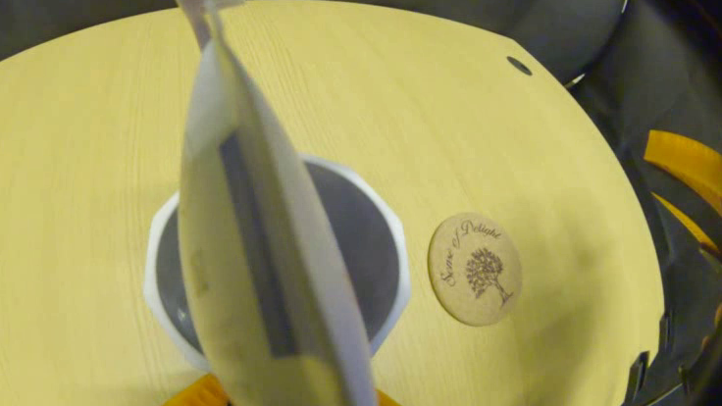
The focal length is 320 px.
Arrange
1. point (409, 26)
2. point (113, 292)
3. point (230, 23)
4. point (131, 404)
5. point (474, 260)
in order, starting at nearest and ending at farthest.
point (131, 404) < point (113, 292) < point (474, 260) < point (230, 23) < point (409, 26)

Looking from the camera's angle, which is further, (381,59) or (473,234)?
(381,59)

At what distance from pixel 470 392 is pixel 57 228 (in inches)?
13.99

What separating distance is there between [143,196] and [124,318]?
10.3cm

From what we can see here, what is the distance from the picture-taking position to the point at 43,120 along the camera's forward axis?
18.7cm

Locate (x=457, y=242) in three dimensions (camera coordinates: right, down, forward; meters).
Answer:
(0.083, 0.035, 0.253)

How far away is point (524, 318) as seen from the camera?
0.237 meters

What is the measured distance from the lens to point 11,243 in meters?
0.127

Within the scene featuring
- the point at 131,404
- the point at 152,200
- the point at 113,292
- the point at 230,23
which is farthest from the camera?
the point at 230,23

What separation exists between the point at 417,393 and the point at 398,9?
2.122 feet

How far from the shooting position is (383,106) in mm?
310

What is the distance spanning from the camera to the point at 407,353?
0.193m

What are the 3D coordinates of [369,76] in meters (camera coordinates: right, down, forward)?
(0.017, -0.163, 0.332)

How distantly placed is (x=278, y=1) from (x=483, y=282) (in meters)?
0.526

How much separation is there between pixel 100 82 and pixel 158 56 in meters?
0.077

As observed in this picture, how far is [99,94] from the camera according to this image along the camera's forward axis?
0.222 m

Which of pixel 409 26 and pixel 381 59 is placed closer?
pixel 381 59

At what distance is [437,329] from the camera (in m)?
0.209

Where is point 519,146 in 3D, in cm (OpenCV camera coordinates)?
(20.7, -8.3, 35.6)

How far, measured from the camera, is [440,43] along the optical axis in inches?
17.56

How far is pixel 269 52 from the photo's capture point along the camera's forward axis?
314 millimetres

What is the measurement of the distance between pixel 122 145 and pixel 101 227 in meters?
0.087

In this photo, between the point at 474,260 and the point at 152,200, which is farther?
the point at 474,260
